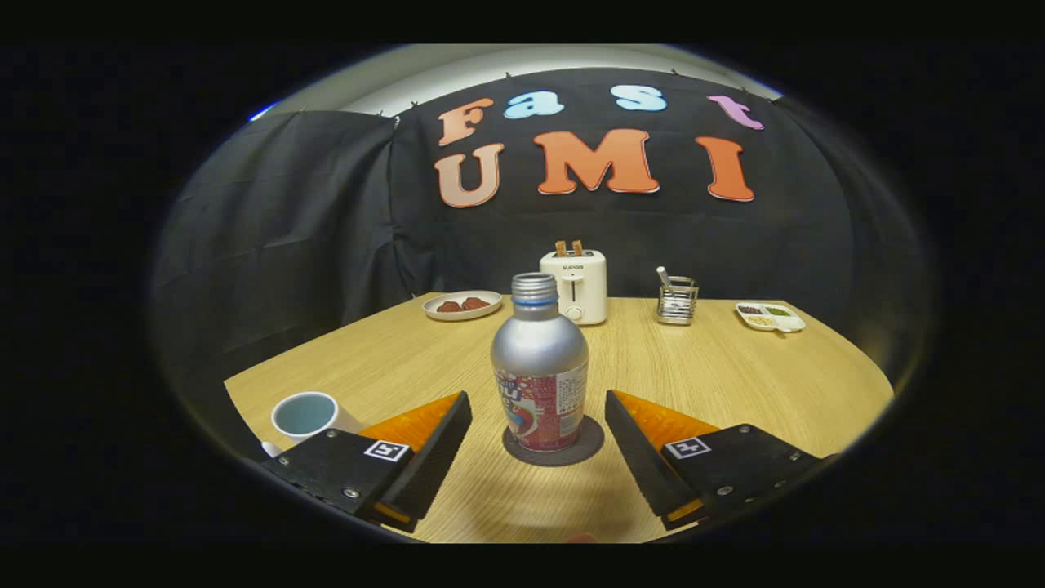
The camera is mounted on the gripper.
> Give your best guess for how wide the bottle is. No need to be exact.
Roughly 7 cm.
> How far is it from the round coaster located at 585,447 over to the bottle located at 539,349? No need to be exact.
They're about 14 cm apart.
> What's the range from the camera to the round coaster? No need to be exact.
21 cm from the camera.
